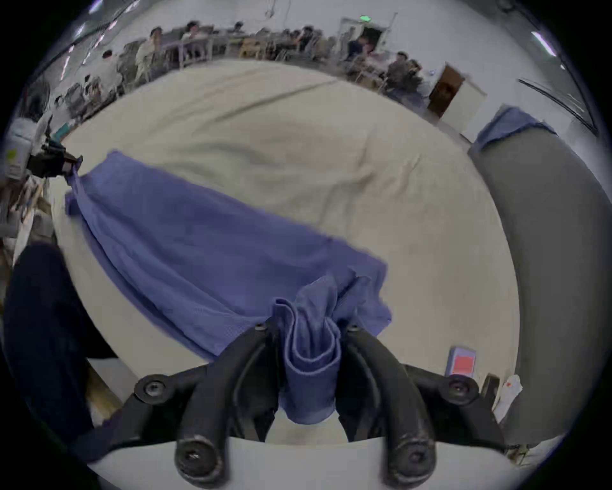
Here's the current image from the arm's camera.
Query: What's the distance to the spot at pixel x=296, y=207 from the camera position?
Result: The depth is 9.0 inches.
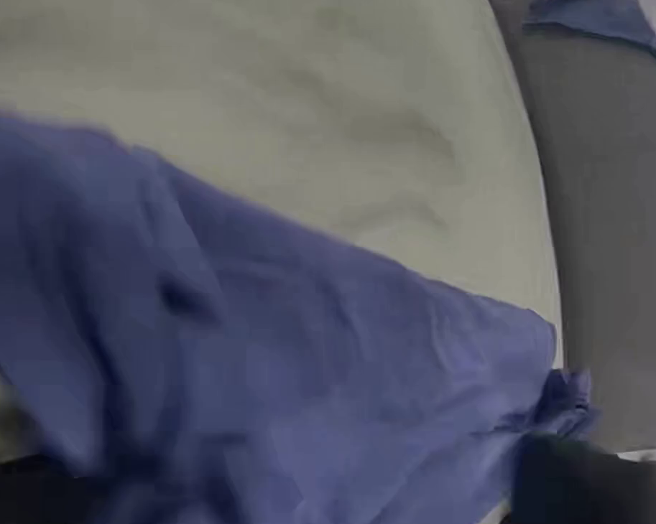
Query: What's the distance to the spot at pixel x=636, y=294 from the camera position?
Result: The depth is 31.8 inches.
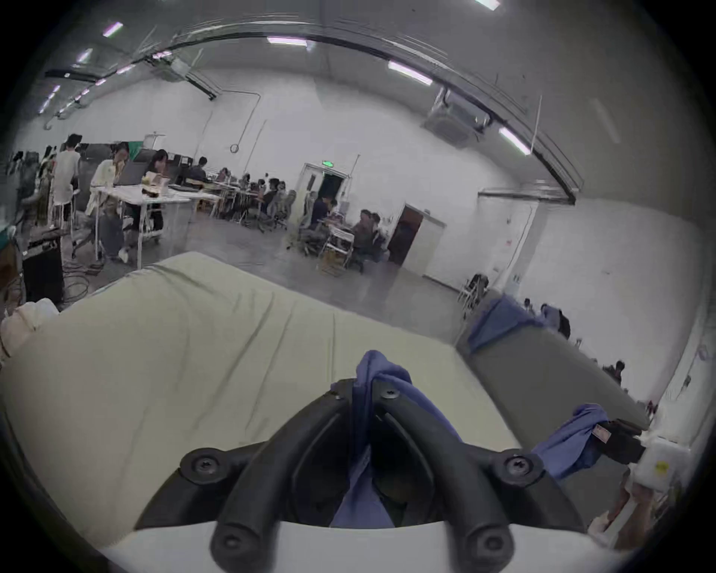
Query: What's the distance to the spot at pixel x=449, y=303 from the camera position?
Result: The depth is 220.0 inches.
